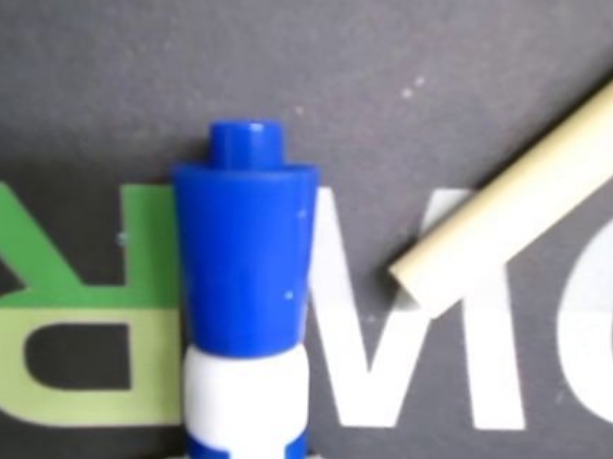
### More than 4 cm between the camera and the spot at (120, 191)? (yes/no)
yes

### Estimate the camera's range to the yellow stick near (568, 164). Measure in centimetres.
6.6 cm

### Distance from the blue marker near (242, 256) to the yellow stick near (568, 164)? Measure in centimetres.
4.3 cm

### What's the distance to the blue marker near (242, 256) from the camera position? Measure in centimetres.
5.5 cm

### how far is the spot at (64, 301) from the spot at (534, 49) in real life
Measure in centimetres.
7.6 cm

### Looking at this photo, what's the depth of the spot at (592, 91)? Measure in centimetres.
7.3 cm

